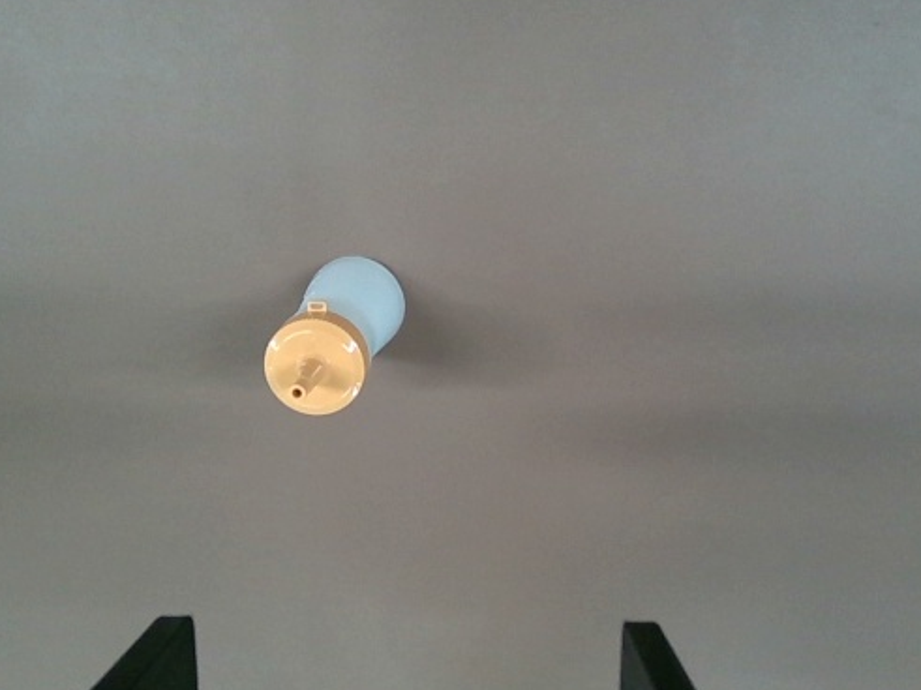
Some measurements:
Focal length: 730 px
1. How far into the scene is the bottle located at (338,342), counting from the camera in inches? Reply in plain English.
From the viewpoint of this photo, the bottle located at (338,342) is 14.7 inches away.
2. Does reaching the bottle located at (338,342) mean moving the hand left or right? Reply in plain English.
The bottle located at (338,342) lies to the gripper's left.
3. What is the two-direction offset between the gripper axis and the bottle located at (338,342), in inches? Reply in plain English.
The sideways and vertical offset from the gripper's axis to the bottle located at (338,342) is 2.0 inches left and 2.0 inches up.
